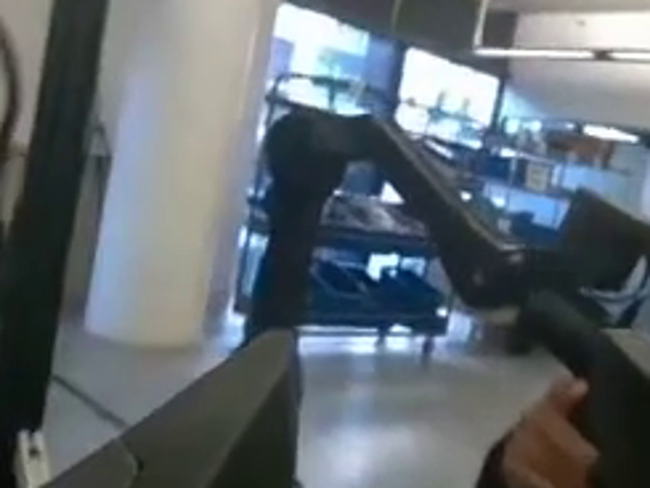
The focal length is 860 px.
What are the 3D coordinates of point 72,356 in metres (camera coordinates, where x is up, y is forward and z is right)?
(-0.563, 4.424, -1.256)

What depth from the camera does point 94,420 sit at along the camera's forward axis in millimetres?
3634

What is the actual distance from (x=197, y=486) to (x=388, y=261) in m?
5.445

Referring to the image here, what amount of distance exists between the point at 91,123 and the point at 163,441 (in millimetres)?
682

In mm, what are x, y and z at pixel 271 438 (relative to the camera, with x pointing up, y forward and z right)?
(-19, 86, -5)

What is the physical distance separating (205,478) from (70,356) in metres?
4.558

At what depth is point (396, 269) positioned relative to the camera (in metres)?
5.520

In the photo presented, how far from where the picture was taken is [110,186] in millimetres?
4882

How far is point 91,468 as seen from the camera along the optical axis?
6.9cm

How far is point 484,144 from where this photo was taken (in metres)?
5.752

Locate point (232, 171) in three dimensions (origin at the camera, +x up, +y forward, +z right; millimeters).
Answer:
(415, 4901, -516)

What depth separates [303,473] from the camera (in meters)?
3.520

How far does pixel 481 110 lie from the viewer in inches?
226.82

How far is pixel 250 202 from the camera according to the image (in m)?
5.130

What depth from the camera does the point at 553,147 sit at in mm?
5637
